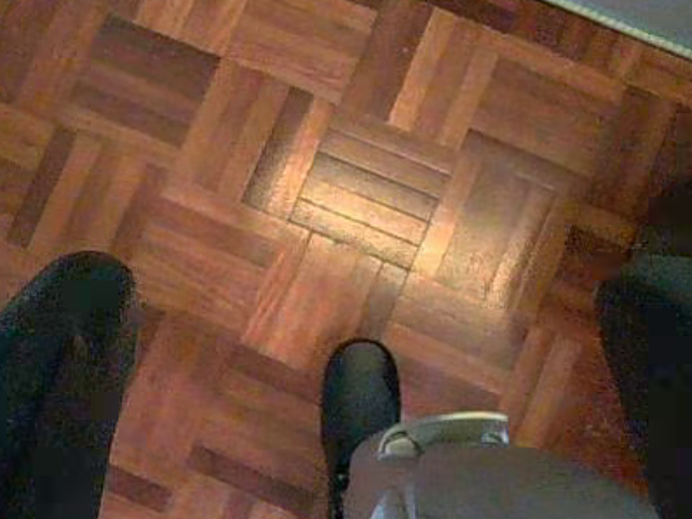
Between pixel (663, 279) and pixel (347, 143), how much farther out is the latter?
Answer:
About 54.3 cm.
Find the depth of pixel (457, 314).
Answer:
About 63.1 cm.
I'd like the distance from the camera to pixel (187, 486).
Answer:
About 61.4 cm.
